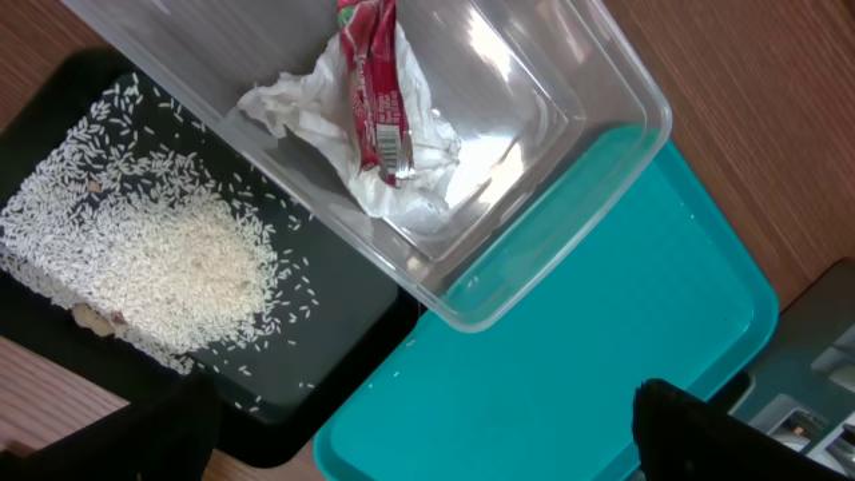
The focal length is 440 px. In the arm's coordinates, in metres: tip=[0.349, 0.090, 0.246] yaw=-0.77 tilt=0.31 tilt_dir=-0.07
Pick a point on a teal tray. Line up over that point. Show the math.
Teal tray: at (500, 402)
Going straight down, the gripper lands at: (354, 209)
Error right in the image: about 0.131 m
Error up in the image: about -0.196 m
Image right, in the arm's axes = (cos(yaw), sin(yaw)) = (cos(-0.77), sin(-0.77)) = (0.718, -0.696)
Image up, in the arm's axes = (-sin(yaw), cos(yaw)) = (0.696, 0.718)
Move = error right * image right + error up * image up = 0.131 * (0.718, -0.696) + (-0.196) * (0.696, 0.718) = (-0.042, -0.232) m
Goal = tip + move = (0.349, 0.090) + (-0.042, -0.232) = (0.307, -0.142) m
Distance to move = sqrt((-0.042)^2 + (-0.232)^2) = 0.236 m
Lined up before moving (within 0.02 m)? 0.236 >= 0.02, so no
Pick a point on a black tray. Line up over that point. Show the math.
Black tray: at (265, 434)
Going straight down, the gripper lands at: (354, 209)
Error right in the image: about -0.080 m
Error up in the image: about -0.192 m
Image right, in the arm's axes = (cos(yaw), sin(yaw)) = (cos(-0.77), sin(-0.77)) = (0.718, -0.696)
Image up, in the arm's axes = (-sin(yaw), cos(yaw)) = (0.696, 0.718)
Move = error right * image right + error up * image up = -0.080 * (0.718, -0.696) + (-0.192) * (0.696, 0.718) = (-0.191, -0.082) m
Goal = tip + move = (0.349, 0.090) + (-0.191, -0.082) = (0.158, 0.008) m
Distance to move = sqrt((-0.191)^2 + (-0.082)^2) = 0.208 m
Lined up before moving (within 0.02 m)? 0.208 >= 0.02, so no
